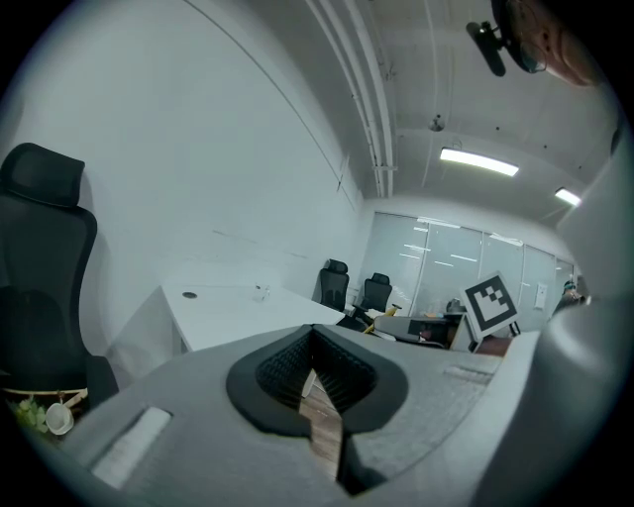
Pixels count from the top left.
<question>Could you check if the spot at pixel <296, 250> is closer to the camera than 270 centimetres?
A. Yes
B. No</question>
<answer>A</answer>
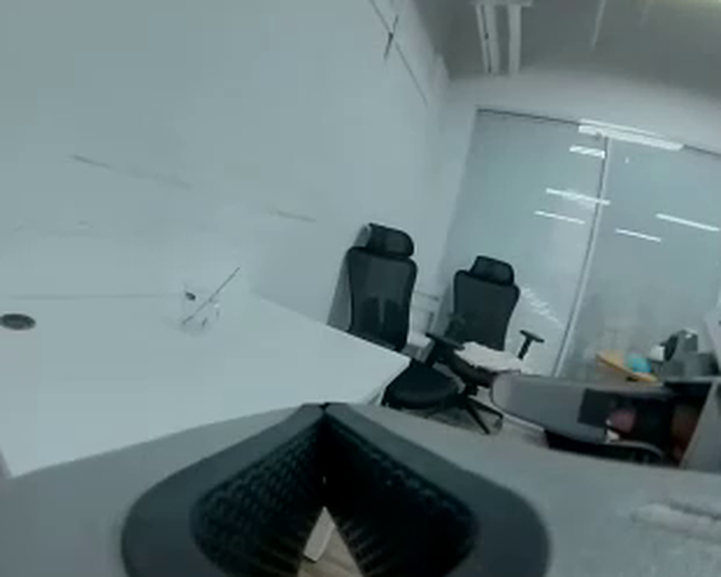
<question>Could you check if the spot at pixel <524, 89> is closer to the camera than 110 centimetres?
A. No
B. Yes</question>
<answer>A</answer>
